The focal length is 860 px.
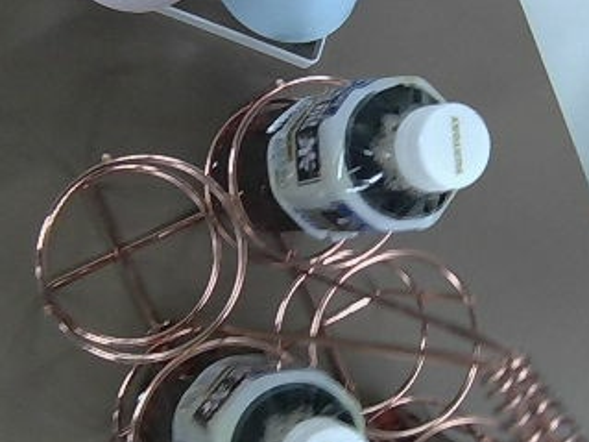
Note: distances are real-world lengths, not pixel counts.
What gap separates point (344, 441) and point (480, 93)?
298mm

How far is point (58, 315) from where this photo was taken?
0.478 m

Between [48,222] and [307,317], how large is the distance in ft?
0.522

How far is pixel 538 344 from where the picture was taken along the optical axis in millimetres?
565

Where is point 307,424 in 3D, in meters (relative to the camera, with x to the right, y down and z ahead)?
(0.005, 0.080, 0.338)

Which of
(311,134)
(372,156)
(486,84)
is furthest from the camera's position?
(486,84)

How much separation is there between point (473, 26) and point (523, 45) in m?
0.038

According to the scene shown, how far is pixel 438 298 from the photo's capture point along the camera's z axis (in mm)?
542

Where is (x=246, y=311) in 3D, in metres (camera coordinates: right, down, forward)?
(-0.028, 0.054, 0.510)

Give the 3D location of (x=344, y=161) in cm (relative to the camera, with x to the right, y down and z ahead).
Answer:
(2.1, -2.5, 36.1)

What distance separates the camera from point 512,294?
56.0 cm

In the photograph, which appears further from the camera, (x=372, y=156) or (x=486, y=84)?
(x=486, y=84)

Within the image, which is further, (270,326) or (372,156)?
(270,326)

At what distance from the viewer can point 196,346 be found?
1.589ft

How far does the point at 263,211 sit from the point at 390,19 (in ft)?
0.518

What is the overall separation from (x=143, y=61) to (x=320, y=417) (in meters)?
0.246

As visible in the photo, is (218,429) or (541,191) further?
(541,191)

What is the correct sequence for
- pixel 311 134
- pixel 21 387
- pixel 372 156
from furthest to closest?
pixel 21 387 > pixel 311 134 > pixel 372 156

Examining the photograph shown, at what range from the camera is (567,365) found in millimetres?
571

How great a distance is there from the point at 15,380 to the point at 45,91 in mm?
158

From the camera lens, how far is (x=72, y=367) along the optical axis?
48.2cm

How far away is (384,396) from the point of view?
0.534 metres

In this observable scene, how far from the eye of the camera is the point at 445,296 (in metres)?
0.540
